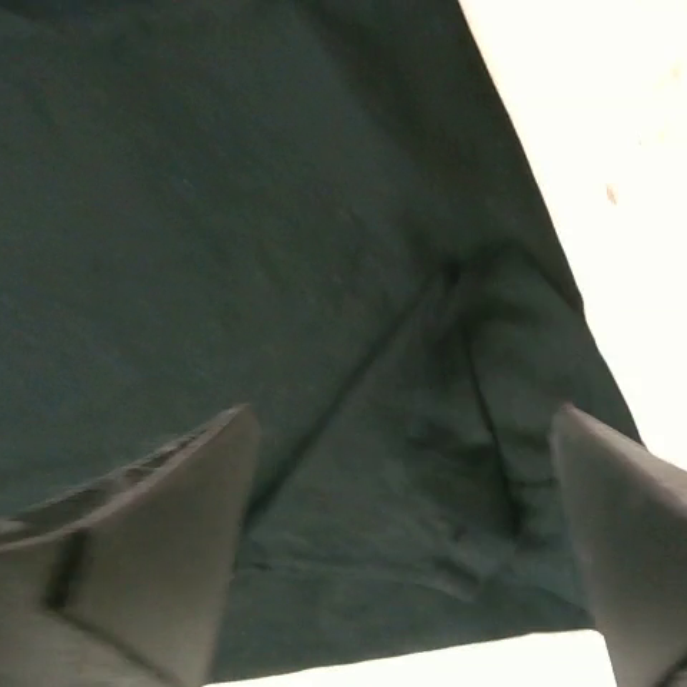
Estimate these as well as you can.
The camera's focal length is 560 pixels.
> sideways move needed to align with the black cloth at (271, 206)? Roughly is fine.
Left 6 cm
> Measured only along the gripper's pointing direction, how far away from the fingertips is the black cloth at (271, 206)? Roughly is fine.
~13 cm
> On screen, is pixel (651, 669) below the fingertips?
Yes
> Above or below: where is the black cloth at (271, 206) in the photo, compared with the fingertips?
Above
